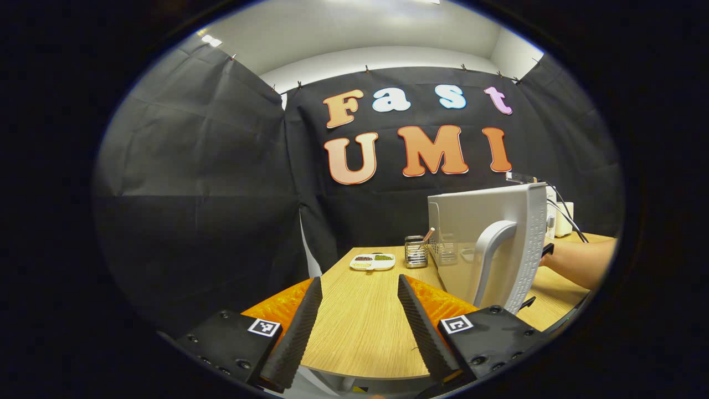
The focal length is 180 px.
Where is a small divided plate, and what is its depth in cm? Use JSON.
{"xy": [373, 265], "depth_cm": 57.4}
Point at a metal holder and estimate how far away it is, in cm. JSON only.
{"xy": [414, 244], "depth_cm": 56.7}
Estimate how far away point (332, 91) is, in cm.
103.1
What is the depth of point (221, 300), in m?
0.428
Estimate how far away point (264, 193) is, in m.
0.795
